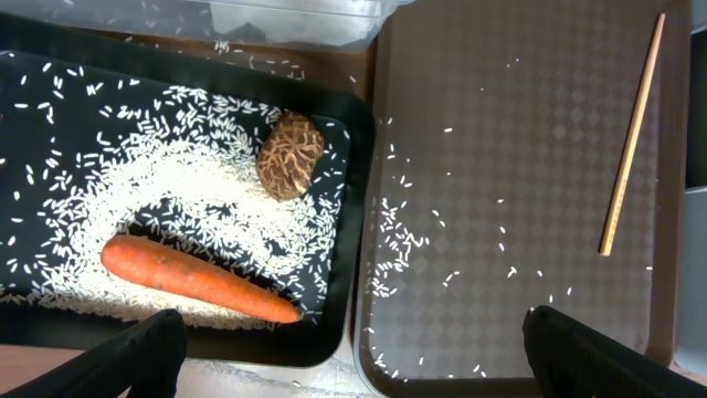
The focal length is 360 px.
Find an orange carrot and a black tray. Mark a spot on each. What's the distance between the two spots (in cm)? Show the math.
Orange carrot: at (138, 260), depth ≈ 22.7 cm
Black tray: at (301, 344), depth ≈ 26.4 cm
Gap across the image ≈ 11.9 cm
Depth gap = 26.4 − 22.7 = 3.7 cm
Distance = √(gap across the image² + depth gap²) = √(11.9² + 3.7²) = 12.5 cm
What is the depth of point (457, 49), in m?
0.303
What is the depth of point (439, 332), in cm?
29.3
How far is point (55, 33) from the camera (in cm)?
21.8
